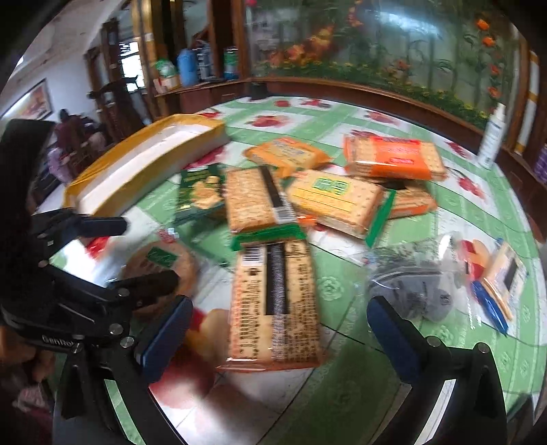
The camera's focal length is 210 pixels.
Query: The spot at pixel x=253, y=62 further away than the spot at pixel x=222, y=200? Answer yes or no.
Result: Yes.
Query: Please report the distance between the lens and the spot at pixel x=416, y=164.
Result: 17 cm.
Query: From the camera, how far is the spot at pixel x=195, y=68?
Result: 122 cm.
